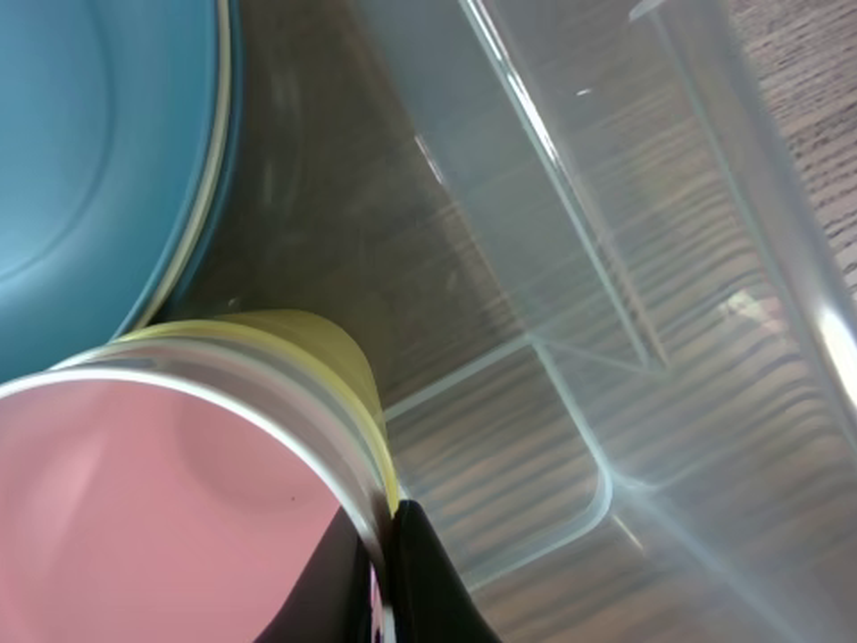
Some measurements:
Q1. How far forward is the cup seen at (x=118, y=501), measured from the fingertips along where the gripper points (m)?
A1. 0.030

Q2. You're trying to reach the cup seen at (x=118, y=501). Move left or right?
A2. left

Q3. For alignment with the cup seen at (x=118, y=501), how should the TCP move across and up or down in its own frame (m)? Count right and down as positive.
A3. [-0.060, 0.023]

